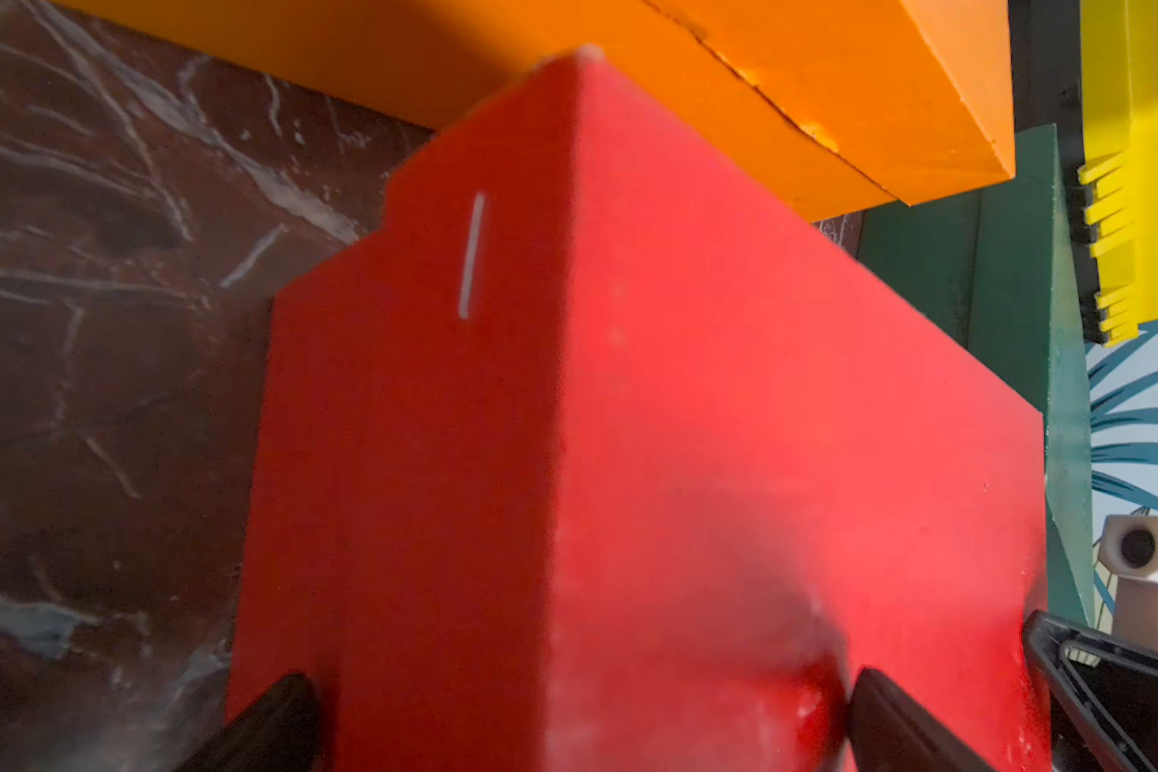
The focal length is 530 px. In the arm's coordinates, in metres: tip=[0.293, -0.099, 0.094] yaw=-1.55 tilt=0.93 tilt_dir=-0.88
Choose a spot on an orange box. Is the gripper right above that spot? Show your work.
Orange box: at (820, 36)
Spot straight below the gripper: (580, 693)
Offset right in the picture ≈ 0.058 m
Offset up in the picture ≈ 0.131 m
Picture right, in the arm's axes = (cos(yaw), sin(yaw)) = (cos(-1.55), sin(-1.55)) = (0.021, -1.000)
Picture up, in the arm's axes = (-sin(yaw), cos(yaw)) = (1.000, 0.021)
Move = offset right · picture right + offset up · picture up = 0.058 · (0.021, -1.000) + 0.131 · (1.000, 0.021) = (0.132, -0.055) m
Goal = tip + move = (0.293, -0.099) + (0.132, -0.055) = (0.425, -0.154) m
Distance to move = √(0.132² + (-0.055)²) = 0.143 m
Lined up (within 0.02 m)? 0.143 ≥ 0.02, so no
